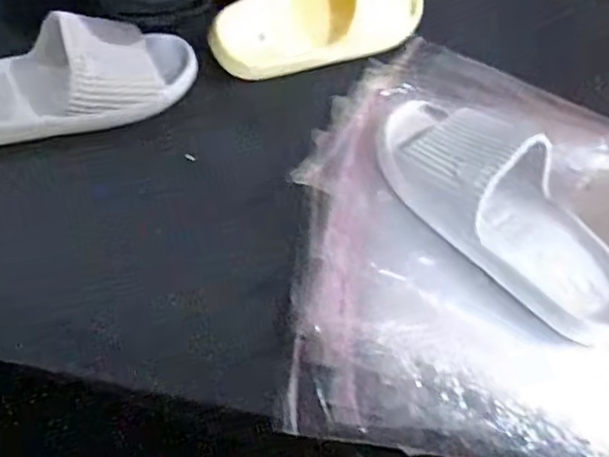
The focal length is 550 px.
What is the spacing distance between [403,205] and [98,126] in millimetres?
296

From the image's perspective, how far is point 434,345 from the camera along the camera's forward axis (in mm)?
407

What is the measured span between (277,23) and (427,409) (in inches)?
16.20

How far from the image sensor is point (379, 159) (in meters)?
0.510

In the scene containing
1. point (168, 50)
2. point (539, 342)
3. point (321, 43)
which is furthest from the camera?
point (321, 43)

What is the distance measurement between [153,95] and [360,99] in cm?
20.2

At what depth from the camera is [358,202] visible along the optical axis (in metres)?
0.489

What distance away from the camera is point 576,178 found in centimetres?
51.6

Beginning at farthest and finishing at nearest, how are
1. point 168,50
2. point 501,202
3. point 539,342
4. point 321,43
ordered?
point 321,43
point 168,50
point 501,202
point 539,342

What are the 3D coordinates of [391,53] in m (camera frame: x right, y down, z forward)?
(0.096, -0.193, 0.629)

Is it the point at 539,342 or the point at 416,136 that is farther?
the point at 416,136

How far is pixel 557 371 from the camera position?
16.93 inches

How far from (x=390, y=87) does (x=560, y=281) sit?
24.5cm

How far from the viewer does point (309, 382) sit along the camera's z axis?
0.404 m

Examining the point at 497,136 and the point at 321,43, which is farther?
the point at 321,43

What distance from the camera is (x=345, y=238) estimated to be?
455mm

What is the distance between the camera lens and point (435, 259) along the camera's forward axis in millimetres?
458

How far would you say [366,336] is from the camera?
401mm

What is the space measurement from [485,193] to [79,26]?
0.387 meters

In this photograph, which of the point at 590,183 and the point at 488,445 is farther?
the point at 590,183

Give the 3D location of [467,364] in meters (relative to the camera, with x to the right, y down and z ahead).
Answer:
(0.118, 0.099, 0.406)

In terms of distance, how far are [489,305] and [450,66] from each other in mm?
302

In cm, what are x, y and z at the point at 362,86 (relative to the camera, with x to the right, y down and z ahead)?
(5.8, -14.2, 57.2)
